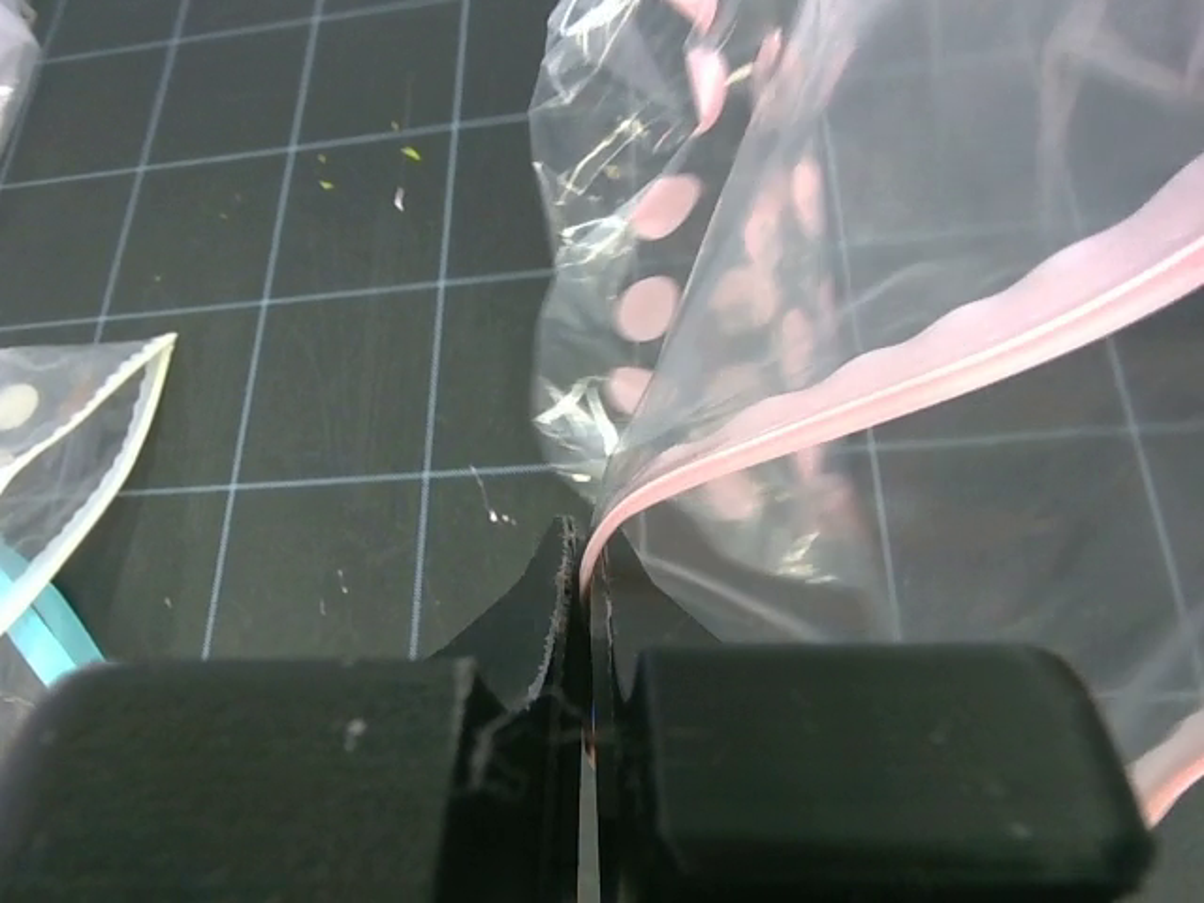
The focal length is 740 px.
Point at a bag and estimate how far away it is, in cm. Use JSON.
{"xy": [838, 217], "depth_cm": 37.4}
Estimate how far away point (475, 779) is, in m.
0.042
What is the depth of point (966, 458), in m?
0.319
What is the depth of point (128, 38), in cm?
50.6
